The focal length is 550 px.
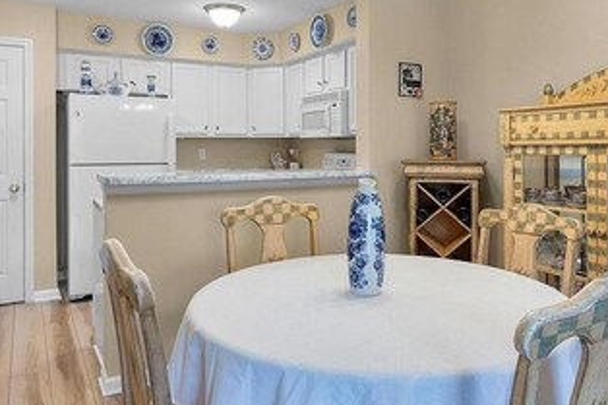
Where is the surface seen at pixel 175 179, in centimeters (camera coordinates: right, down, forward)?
(-62, -12, 273)

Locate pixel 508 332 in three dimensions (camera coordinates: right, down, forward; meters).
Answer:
(0.52, 0.32, 1.39)

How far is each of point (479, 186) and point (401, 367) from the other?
2364mm

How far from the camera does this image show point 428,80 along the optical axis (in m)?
3.72

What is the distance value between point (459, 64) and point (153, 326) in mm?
3052

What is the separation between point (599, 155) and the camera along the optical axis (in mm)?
2370

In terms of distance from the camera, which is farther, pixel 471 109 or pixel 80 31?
pixel 80 31

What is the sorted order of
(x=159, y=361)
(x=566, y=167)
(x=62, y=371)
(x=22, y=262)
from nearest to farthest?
(x=159, y=361) < (x=566, y=167) < (x=62, y=371) < (x=22, y=262)

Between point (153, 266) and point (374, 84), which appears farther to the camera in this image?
point (374, 84)

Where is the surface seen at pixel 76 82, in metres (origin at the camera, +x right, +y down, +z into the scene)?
(-1.90, -1.03, 4.67)

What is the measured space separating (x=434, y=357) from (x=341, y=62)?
3.51m

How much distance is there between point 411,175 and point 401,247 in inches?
19.7

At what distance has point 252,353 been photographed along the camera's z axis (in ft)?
4.22

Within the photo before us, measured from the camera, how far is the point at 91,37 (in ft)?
15.4

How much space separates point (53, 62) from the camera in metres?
4.43

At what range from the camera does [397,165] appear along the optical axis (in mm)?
3680

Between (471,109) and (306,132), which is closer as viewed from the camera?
(471,109)

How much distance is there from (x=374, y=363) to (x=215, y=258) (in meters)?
1.81

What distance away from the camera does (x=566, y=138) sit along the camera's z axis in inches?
97.7

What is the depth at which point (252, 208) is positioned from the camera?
2.59 metres

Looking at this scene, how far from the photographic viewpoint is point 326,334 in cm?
140

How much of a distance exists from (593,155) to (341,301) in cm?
146

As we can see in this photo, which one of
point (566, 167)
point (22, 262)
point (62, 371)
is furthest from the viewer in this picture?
point (22, 262)
